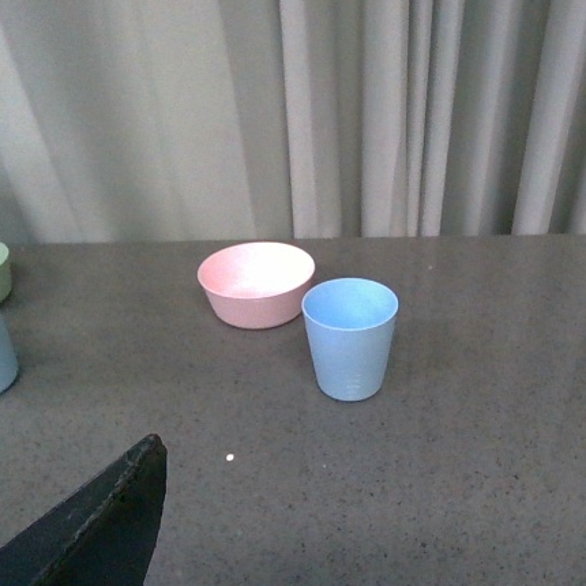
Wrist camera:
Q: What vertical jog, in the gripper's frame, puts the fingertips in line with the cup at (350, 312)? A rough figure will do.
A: 16cm down.
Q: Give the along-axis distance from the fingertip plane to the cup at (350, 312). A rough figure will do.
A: 34cm forward.
